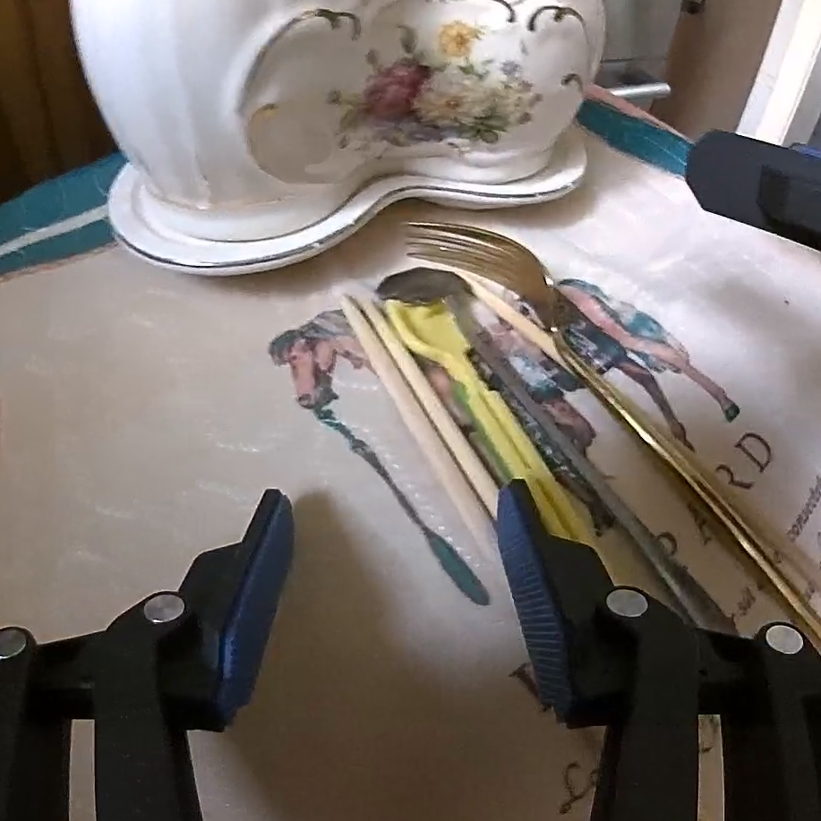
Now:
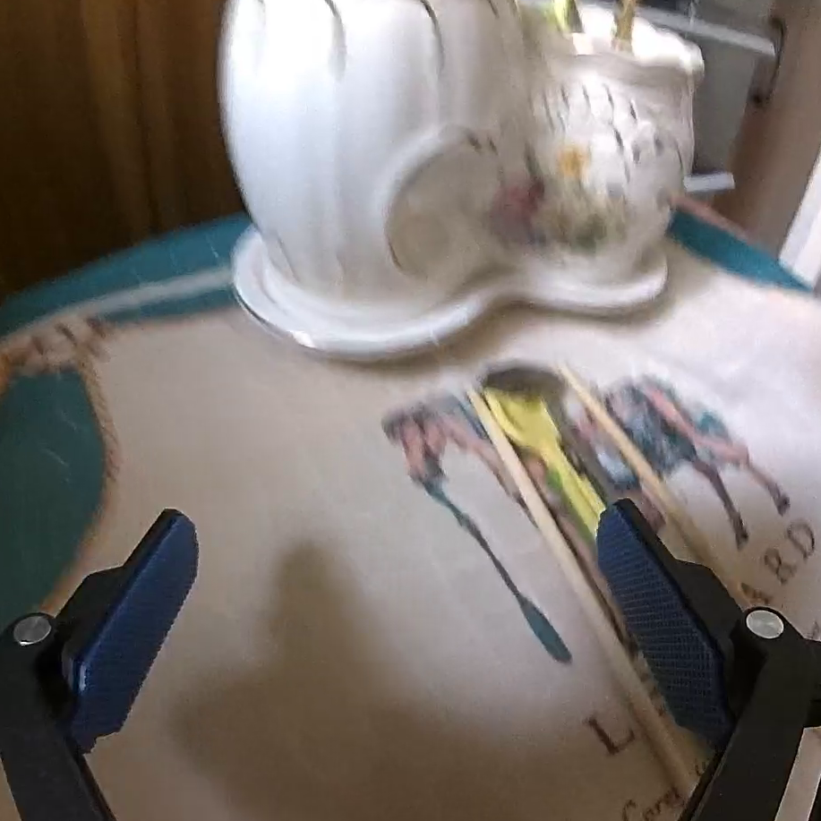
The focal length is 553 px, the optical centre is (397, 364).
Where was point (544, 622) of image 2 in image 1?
[457, 559]
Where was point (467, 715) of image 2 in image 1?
[374, 671]
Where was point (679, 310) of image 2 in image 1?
[601, 203]
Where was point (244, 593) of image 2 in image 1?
[126, 546]
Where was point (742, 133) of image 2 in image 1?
[676, 40]
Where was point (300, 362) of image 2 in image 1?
[181, 289]
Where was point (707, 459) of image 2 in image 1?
[641, 364]
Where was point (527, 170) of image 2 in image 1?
[405, 52]
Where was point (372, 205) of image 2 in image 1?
[223, 104]
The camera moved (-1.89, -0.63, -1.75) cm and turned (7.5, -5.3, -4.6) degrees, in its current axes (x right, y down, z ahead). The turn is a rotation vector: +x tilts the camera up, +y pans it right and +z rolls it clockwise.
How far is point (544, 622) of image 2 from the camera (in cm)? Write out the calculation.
Same point in image 1: (457, 559)
Lens distortion: too large to triangulate
Depth by eye ≈ 13.5 cm
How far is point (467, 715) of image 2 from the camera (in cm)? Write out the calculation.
Same point in image 1: (374, 671)
Lens distortion: too large to triangulate
Depth by eye ≈ 11.6 cm
